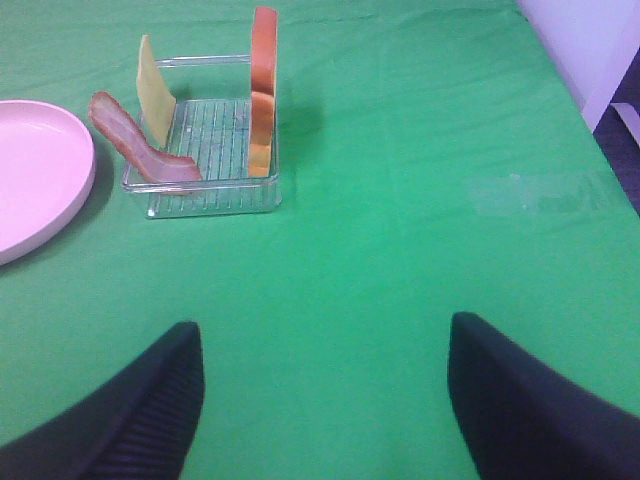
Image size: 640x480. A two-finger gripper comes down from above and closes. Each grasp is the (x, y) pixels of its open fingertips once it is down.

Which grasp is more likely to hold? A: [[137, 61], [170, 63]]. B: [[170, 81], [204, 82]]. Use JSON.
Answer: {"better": "A", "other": "misses"}

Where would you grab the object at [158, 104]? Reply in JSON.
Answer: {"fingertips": [[123, 84], [172, 88]]}

